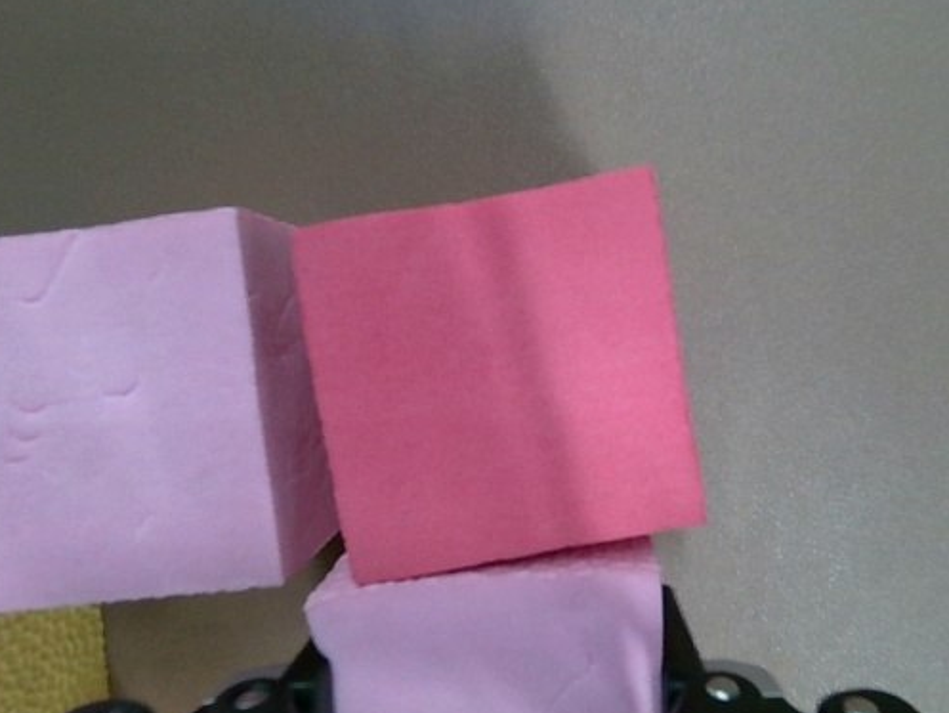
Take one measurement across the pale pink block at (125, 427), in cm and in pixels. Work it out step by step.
Actual size: about 5.8 cm
Endpoints: (106, 226), (142, 595)
Size in pixels = sqrt((142 - 106)^2 + (595 - 226)^2) = 371 px
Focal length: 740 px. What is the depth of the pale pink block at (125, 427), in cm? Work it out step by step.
Distance from the camera = focal length * actual size / size in pixels = 740 * 5.8 / 371 = 11.6 cm
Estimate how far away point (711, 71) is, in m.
0.17
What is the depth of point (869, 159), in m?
0.17
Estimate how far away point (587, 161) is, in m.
0.17
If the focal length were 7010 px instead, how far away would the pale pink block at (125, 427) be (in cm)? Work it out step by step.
Distance from the camera = focal length * actual size / size in pixels = 7010 * 5.8 / 371 = 109.6 cm
